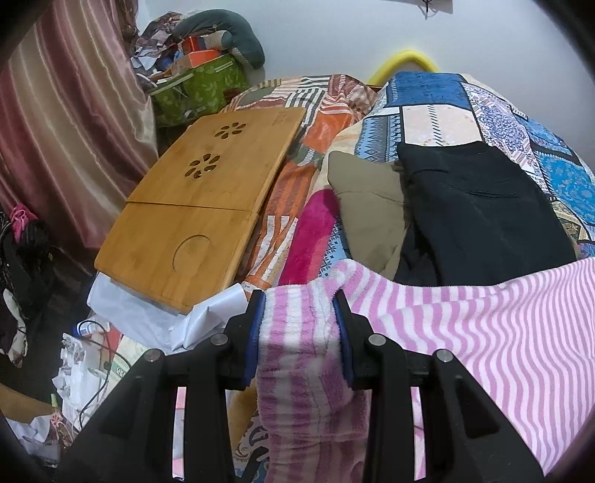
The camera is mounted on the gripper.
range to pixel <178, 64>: 79.7 cm
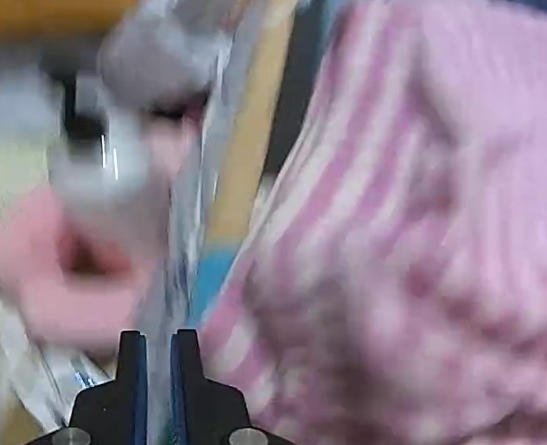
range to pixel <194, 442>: 7.7 cm
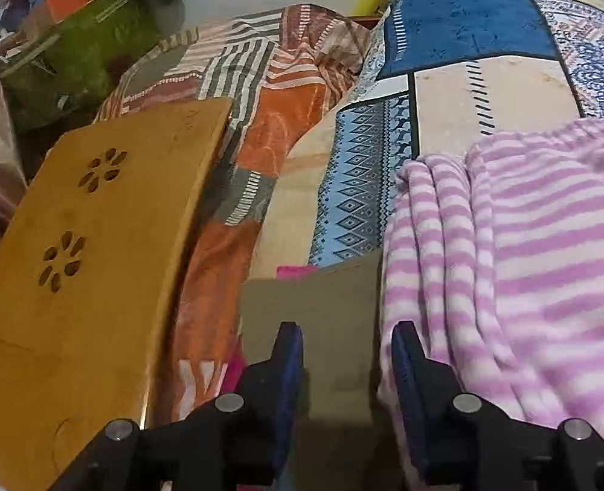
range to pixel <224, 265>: 37.0 cm
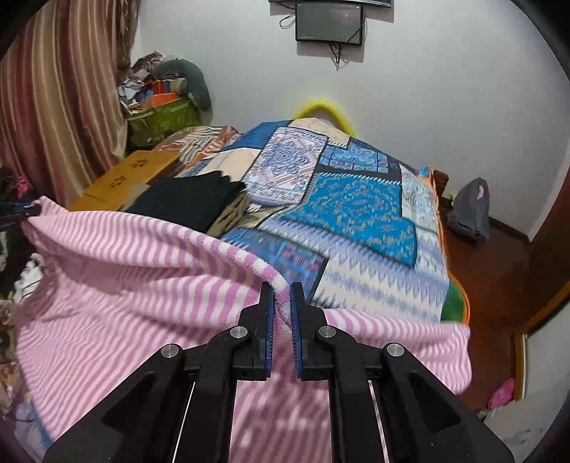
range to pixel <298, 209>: 44.8 cm
